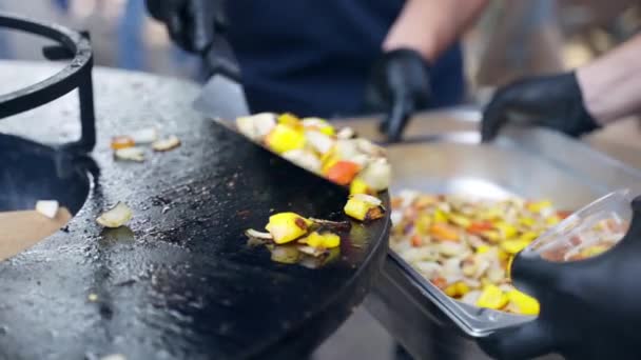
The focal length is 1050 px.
how wide the yellow pepper piece at (287, 226) is (metres)? Use a full sentence. In reality, the yellow pepper piece at (287, 226) is 0.03 m wide.
The yellow pepper piece at (287, 226) — how long is it (metres)? Use a full sentence. Physically, the yellow pepper piece at (287, 226) is about 0.04 m in length.
Is it the black rubber glove at (539, 106) or the yellow pepper piece at (287, 226) that's farther from the camera? Use a full sentence. Given the black rubber glove at (539, 106) and the yellow pepper piece at (287, 226), the farther one from the lens is the black rubber glove.
